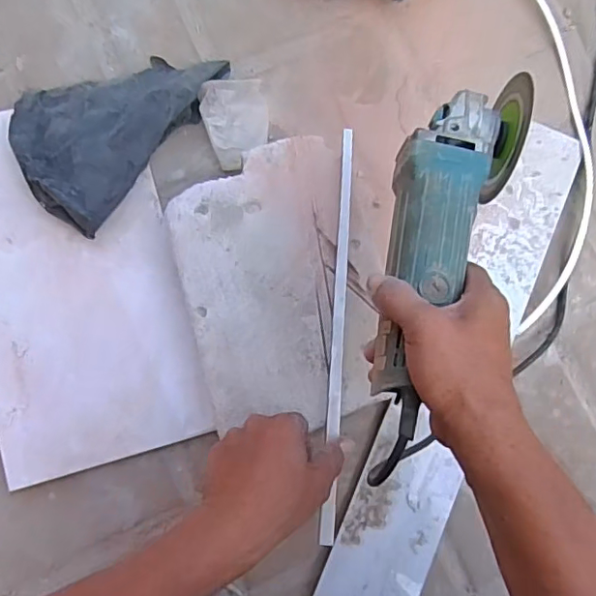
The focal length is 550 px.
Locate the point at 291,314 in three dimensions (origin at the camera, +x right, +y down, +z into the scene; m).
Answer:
(-0.006, 0.016, 0.535)

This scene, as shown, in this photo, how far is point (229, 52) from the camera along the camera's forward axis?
25.54 inches

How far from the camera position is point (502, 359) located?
1.166 feet

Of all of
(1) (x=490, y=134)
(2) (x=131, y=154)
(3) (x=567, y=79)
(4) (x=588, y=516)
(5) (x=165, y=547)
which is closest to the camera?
(4) (x=588, y=516)

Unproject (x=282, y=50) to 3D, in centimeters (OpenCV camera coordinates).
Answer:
(-1.9, -29.2, 65.1)

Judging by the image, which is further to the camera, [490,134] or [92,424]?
[92,424]

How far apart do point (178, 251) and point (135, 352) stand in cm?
12.7

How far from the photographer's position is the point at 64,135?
1.892 feet

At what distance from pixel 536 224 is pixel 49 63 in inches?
23.18

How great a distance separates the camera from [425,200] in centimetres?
40.4

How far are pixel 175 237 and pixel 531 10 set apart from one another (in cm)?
51.2

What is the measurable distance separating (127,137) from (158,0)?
20.4 cm

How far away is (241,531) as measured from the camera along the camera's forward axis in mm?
387

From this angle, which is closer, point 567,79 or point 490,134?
point 490,134

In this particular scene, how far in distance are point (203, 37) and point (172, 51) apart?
4.2 centimetres

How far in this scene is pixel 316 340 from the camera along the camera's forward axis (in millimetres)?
533

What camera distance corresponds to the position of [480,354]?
1.121 feet

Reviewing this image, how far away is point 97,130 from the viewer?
1.916ft

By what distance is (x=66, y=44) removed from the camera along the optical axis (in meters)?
0.639

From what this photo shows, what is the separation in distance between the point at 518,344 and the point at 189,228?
0.379 metres

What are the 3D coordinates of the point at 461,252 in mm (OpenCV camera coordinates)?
(119, -33, 401)

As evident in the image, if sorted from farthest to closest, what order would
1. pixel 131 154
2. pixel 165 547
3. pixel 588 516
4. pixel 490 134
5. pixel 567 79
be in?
pixel 567 79 → pixel 131 154 → pixel 490 134 → pixel 165 547 → pixel 588 516
